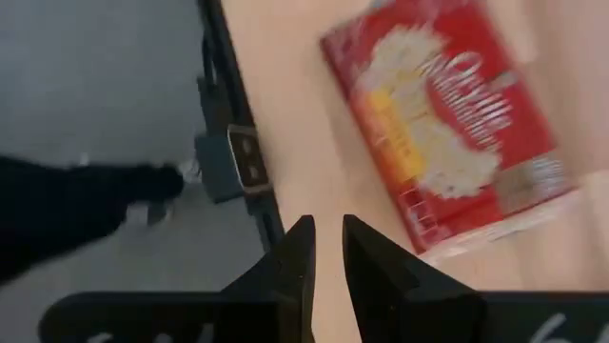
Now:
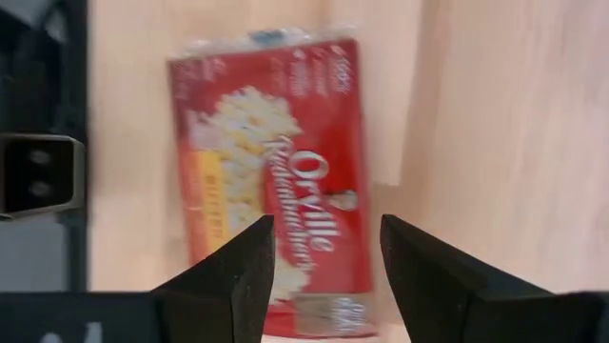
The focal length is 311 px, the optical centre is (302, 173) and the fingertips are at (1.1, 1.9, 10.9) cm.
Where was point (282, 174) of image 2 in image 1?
[444, 82]
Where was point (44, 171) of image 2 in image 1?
[248, 159]
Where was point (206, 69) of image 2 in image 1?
[355, 30]
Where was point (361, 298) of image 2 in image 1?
[553, 155]
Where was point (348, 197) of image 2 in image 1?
[507, 75]
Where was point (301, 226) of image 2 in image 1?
[476, 116]
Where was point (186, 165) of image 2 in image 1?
[361, 109]
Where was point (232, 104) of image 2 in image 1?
[385, 47]
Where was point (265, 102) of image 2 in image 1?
[410, 34]
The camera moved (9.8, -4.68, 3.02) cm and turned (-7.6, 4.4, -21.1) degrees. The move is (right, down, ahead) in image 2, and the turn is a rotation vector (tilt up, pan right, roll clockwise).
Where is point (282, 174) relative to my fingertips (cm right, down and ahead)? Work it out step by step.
Same point in image 1: (444, 82)
Lens distortion: small
Corrected for the turn = (444, 82) rotated by (7.6, -4.4, 21.1) degrees = (451, 95)
Shift in x = 451 - 282 = 169 px
Pixels from centre = 451 - 302 = 149 px
Depth = (focal length * move right - pixels from centre * move ahead) / shift = (311 * 9.8 - 149 * 3.02) / 169 = (3047.8 - 449.98) / 169 = 2597.82 / 169 = 15.4 cm
Right of the camera = (x - centre x) * depth / focal length = (282 - 302) * 15.4 / 311 = -1.0 cm
Down from the camera = (y - centre y) * depth / focal length = (174 - 173) * 15.4 / 311 = 0.0 cm
From the fingertips = (right, down, depth) - fingertips = (-1.0, 0.0, 15.4) - (1.1, 1.9, 10.9) = (-2.1, -1.9, 4.5) cm
Would closing now pinch that exact spot? no
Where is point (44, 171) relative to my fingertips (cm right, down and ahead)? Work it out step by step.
Same point in image 1: (248, 159)
Lens distortion: small
Corrected for the turn = (248, 159) rotated by (7.6, -4.4, 21.1) degrees = (239, 94)
Shift in x = 239 - 44 = 195 px
Pixels from centre = 239 - 302 = -63 px
Depth = (focal length * move right - pixels from centre * move ahead) / shift = (311 * 9.8 - (-63) * 3.02) / 195 = (3047.8 - (-190.26)) / 195 = 3238.06 / 195 = 16.6 cm
Right of the camera ~ -14.0 cm
Down from the camera ~ -0.1 cm
From the fingertips = (right, down, depth) - fingertips = (-14.0, -0.1, 16.6) - (1.1, 1.9, 10.9) = (-15.1, -2.0, 5.7) cm
Would closing now pinch that exact spot? no
